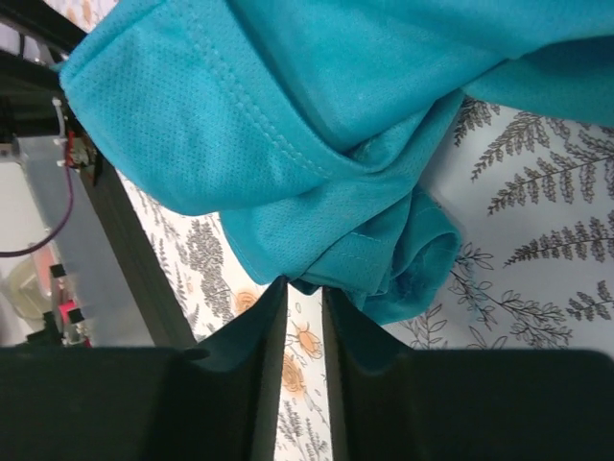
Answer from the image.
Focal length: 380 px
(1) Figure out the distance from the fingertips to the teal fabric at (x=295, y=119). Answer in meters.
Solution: 0.070
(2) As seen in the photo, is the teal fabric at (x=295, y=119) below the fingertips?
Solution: no
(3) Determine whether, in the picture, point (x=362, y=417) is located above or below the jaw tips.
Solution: below
